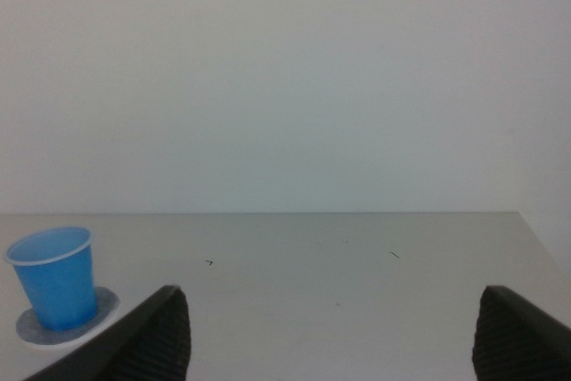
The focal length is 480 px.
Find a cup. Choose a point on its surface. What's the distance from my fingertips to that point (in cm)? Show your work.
Where the fingertips would meet: at (332, 321), depth ≈ 11.9 cm
Cup: at (55, 275), depth ≈ 40.2 cm
Ahead = object depth − fingertip depth = 40.2 − 11.9 = 28.3 cm
Right of the fingertips ≈ -21.4 cm
Down from the fingertips ≈ 3.7 cm
Distance = √(ahead² + right² + down²) = √(28.3² + (-21.4)² + 3.7²) = 35.7 cm
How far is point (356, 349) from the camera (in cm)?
39.3
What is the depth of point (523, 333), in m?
0.095
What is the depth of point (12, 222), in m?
0.680
